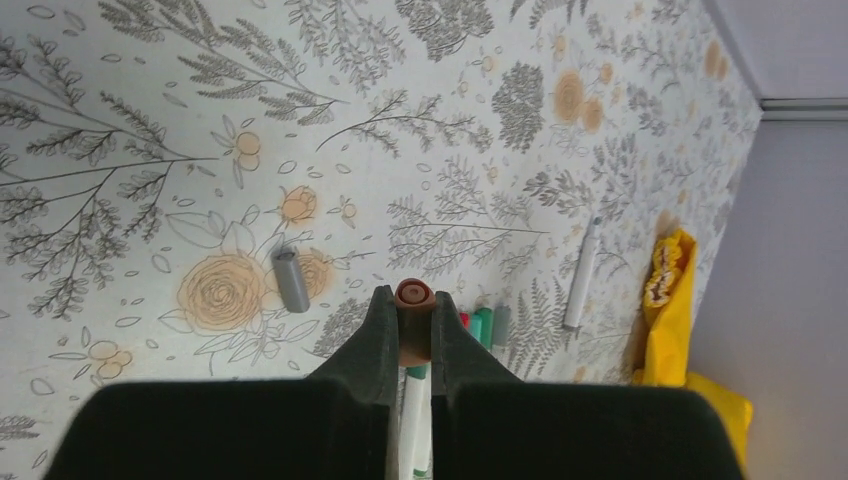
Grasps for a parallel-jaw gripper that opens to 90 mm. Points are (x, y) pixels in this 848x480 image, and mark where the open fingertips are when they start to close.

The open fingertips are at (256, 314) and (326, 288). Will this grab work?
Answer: Yes

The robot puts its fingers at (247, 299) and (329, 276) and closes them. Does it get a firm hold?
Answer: Yes

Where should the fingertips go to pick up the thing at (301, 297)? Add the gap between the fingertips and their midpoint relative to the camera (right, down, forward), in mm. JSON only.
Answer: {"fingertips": [[256, 292], [318, 271]], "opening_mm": 34, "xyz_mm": [-71, 19, 222]}

